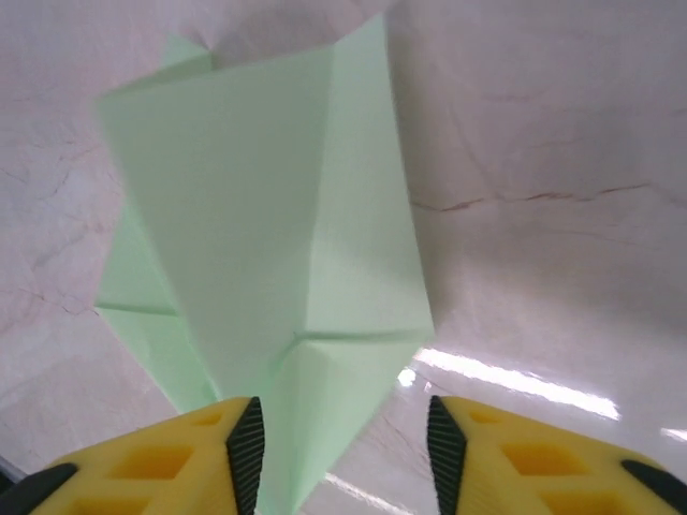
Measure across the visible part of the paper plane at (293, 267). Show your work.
Actual span: about 11.1 cm
Edge pixels: (98, 299), (418, 248)
Span in the image = sqrt((418 - 98)^2 + (299 - 248)^2) = 324 px
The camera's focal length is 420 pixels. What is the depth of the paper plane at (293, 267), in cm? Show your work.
Depth = focal length * actual span / span in the image = 420 * 11.1 / 324 = 14.4 cm
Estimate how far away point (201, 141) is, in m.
0.115
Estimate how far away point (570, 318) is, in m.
0.117
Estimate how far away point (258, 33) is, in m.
0.143
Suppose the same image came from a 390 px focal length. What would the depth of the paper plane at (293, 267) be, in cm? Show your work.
Depth = focal length * actual span / span in the image = 390 * 11.1 / 324 = 13.4 cm
